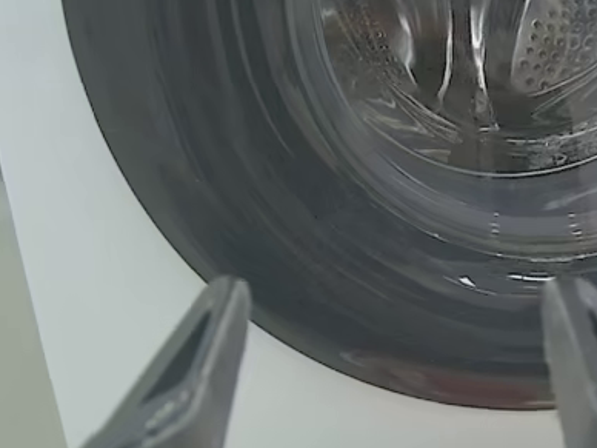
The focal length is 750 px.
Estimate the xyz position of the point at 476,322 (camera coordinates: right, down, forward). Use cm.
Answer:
(10.8, 6.0, 44.3)

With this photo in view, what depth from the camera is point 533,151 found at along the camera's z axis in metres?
0.446

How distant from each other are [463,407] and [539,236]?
118mm

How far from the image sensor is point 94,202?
0.442 meters

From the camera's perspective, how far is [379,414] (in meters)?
0.512

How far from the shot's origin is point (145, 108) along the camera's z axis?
0.390m

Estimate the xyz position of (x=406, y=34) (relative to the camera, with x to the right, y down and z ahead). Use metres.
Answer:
(0.061, -0.104, 0.415)

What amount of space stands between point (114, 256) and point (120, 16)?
0.149 meters

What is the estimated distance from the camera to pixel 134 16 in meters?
0.368

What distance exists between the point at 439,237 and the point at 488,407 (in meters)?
0.114

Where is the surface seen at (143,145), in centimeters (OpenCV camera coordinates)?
(-7.7, -4.0, 40.1)

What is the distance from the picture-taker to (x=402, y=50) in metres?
0.420

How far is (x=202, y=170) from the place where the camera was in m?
0.406

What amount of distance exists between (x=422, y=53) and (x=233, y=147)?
4.68 inches

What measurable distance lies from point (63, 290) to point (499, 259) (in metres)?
0.265

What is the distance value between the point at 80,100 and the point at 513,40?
23.8 cm

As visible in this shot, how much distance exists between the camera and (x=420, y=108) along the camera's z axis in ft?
1.438

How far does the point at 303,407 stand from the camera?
51.1 centimetres
